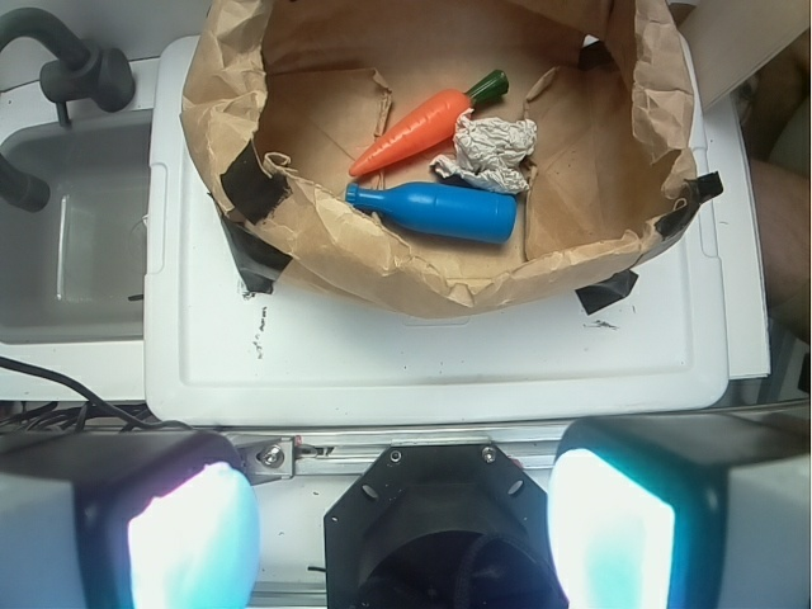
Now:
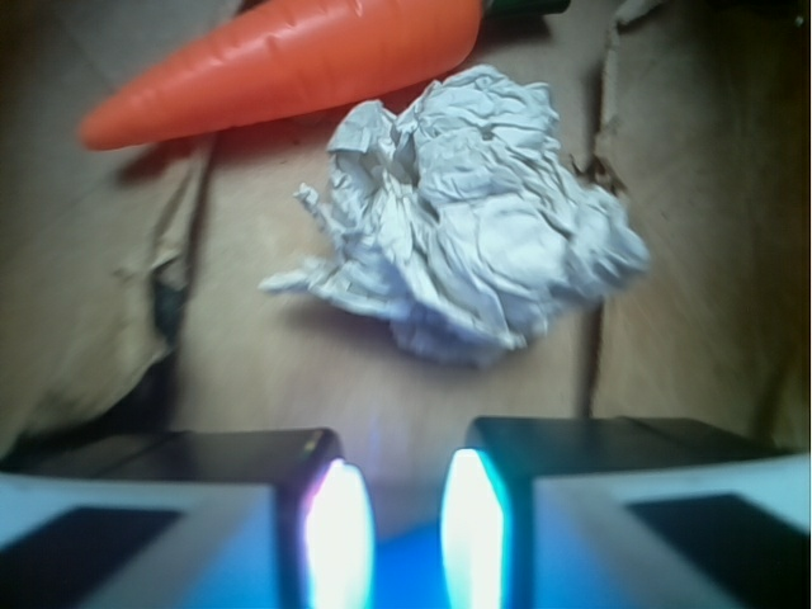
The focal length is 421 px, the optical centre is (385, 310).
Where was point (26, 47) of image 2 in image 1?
[308, 136]
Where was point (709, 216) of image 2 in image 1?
[577, 169]
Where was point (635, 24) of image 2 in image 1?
[535, 98]
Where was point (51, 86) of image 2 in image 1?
[322, 152]
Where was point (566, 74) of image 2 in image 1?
[512, 119]
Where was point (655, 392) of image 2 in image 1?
[549, 240]
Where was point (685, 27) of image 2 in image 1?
[566, 86]
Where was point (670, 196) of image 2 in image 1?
[557, 163]
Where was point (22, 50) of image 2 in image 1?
[306, 137]
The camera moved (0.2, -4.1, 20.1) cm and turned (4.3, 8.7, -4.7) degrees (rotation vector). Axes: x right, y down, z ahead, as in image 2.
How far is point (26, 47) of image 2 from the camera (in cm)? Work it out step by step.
Match in image 1: (308, 136)
Lens distortion: too large to triangulate
Depth by eye: about 9.4 cm
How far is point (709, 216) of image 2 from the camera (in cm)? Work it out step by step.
Match in image 1: (577, 169)
Lens distortion: too large to triangulate
Depth by eye: about 11.6 cm
